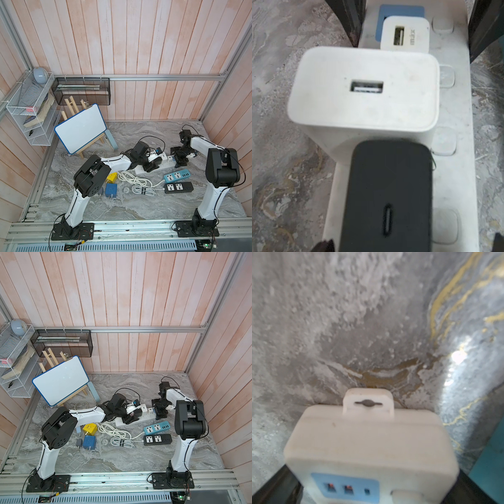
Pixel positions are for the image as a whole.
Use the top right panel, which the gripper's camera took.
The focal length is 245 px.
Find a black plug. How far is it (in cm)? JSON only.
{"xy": [387, 226], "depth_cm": 7.2}
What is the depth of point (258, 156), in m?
0.168
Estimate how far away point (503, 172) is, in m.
0.164
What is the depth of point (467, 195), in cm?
12.6
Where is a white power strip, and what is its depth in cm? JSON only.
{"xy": [452, 189], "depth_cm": 12.7}
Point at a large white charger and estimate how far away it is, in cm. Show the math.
Location: (365, 90)
Edge pixels: (288, 103), (438, 111)
Apparent size = sqrt((438 - 288)^2 + (111 - 103)^2) = 150 px
Real size ≈ 5.3 cm
Depth = focal length * real size / apparent size = 245 * 5.3 / 150 = 8.7 cm
